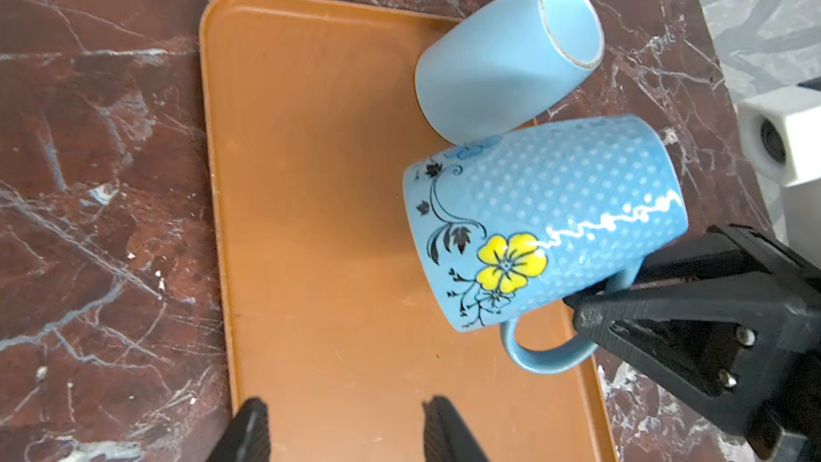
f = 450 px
Q: After mirroring the image top-to-bottom, is the mug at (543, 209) on the right or left side? Return JSON.
A: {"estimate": "right"}
Q: Swinging the camera to the left, is the mug lost from view earlier or later than the middle of the current shot? Return JSON.
A: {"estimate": "earlier"}
